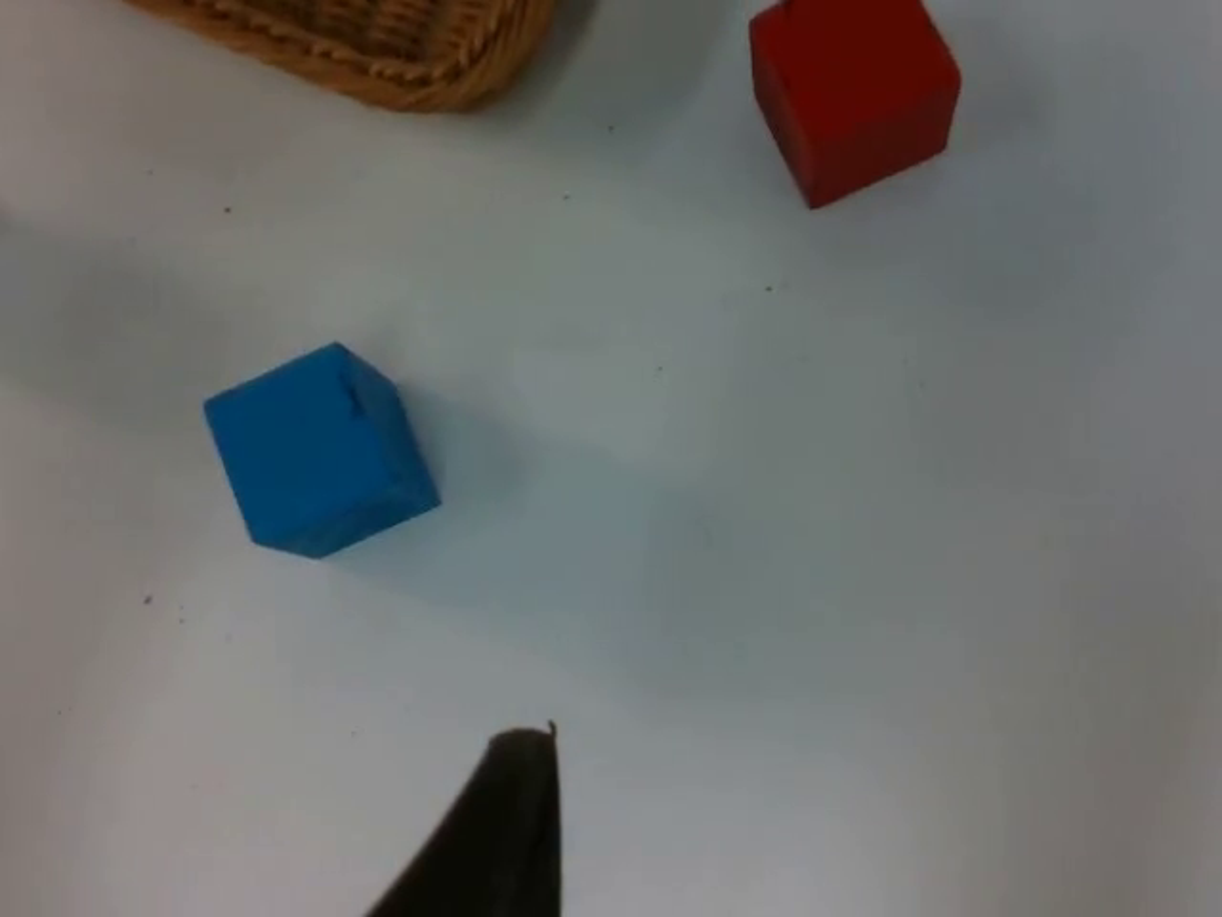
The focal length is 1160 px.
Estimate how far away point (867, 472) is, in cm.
38.0
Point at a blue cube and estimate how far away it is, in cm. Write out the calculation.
Pixel: (316, 444)
Edges: (283, 365), (354, 540)
Span in the image = √((354 − 283)² + (540 − 365)²) = 189 px
Real span ≈ 6.2 cm
Distance from the camera = focal length × real span ÷ span in the image = 1160 × 6.2 ÷ 189 = 38.1 cm
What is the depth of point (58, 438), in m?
0.429
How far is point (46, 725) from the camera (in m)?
0.410
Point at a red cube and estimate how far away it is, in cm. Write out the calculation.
Pixel: (860, 81)
Edges: (766, 120), (944, 40)
Span in the image = √((944 − 766)² + (120 − 40)²) = 195 px
Real span ≈ 6.2 cm
Distance from the camera = focal length × real span ÷ span in the image = 1160 × 6.2 ÷ 195 = 36.9 cm
